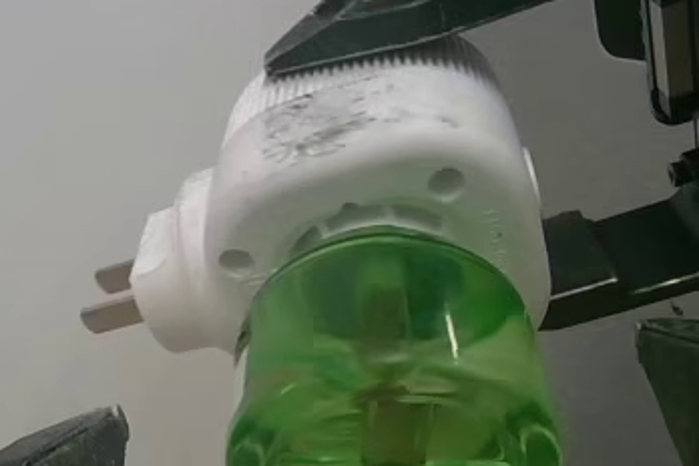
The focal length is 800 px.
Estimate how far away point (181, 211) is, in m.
0.125
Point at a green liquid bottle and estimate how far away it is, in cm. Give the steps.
Pixel: (396, 436)
Edges: (242, 397), (547, 397)
Span in pixels = 547 - 242 = 305 px
Actual span: about 3.9 cm
Distance = focal length * actual span / span in pixels = 800 * 3.9 / 305 = 10.2 cm
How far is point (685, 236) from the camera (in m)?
0.148
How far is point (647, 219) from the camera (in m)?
0.155
